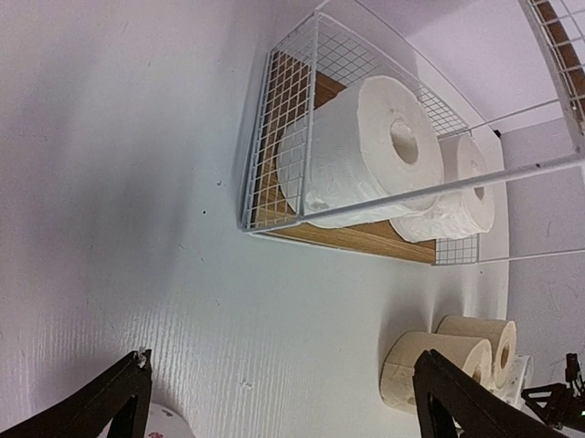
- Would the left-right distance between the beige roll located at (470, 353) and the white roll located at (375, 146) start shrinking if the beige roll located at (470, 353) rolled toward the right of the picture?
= no
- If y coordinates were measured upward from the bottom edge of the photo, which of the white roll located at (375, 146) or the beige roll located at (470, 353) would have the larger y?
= the white roll
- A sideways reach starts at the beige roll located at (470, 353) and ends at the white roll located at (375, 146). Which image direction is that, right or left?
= left
